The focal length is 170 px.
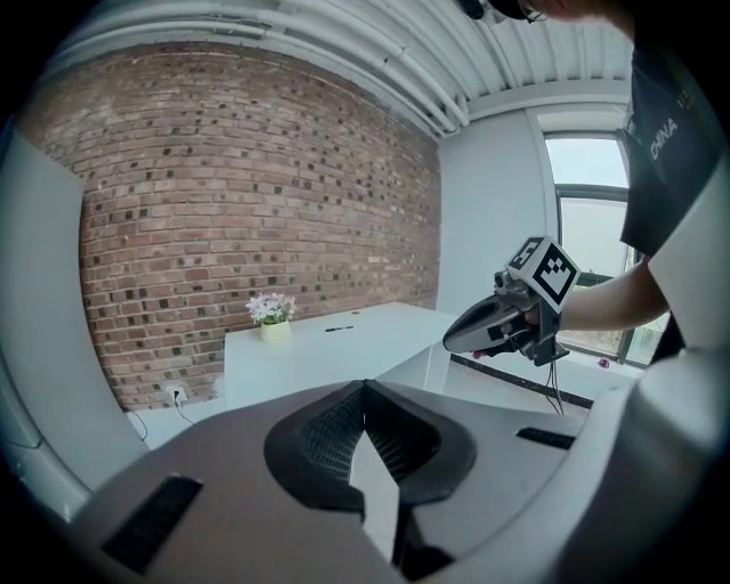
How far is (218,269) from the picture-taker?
680 millimetres

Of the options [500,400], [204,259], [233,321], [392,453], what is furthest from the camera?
[500,400]

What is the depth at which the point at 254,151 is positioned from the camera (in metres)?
0.66

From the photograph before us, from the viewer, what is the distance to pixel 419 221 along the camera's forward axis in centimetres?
154.8

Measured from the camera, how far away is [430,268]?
1.78m

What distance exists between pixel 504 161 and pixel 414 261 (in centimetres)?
141.2

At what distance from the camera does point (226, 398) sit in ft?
1.09

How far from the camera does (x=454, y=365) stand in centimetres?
174.3

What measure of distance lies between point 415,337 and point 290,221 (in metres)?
0.88

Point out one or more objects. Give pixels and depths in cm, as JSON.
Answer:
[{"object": "desk", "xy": [332, 347], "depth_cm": 67.1}, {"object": "pot", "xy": [276, 332], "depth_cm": 66.3}]

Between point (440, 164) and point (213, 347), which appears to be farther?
point (440, 164)

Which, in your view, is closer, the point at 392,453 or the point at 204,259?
the point at 392,453

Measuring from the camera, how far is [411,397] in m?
0.08

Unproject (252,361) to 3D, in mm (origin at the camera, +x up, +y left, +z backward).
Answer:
(-236, 389, -524)

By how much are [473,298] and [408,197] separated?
1210 millimetres

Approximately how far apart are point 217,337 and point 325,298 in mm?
648

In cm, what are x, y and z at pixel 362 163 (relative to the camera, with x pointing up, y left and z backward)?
(93.0, 1.1, -106.4)

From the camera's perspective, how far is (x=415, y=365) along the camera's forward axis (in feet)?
3.10
